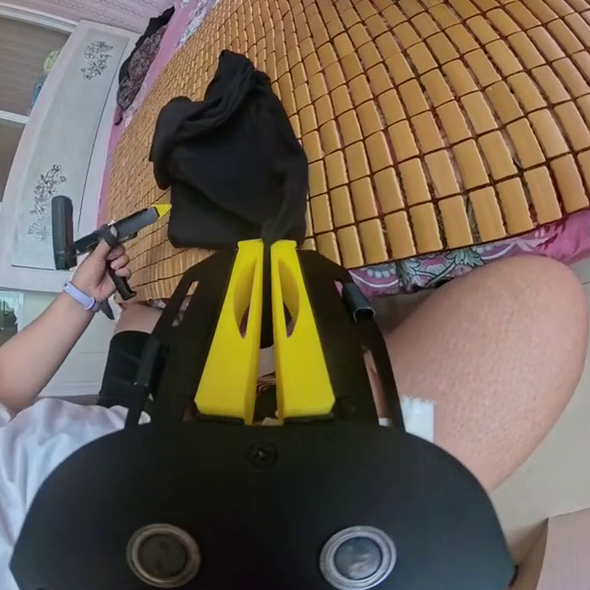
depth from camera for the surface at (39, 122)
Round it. 86 centimeters.
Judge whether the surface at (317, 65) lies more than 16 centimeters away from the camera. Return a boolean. True
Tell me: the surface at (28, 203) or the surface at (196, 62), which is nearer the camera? The surface at (196, 62).
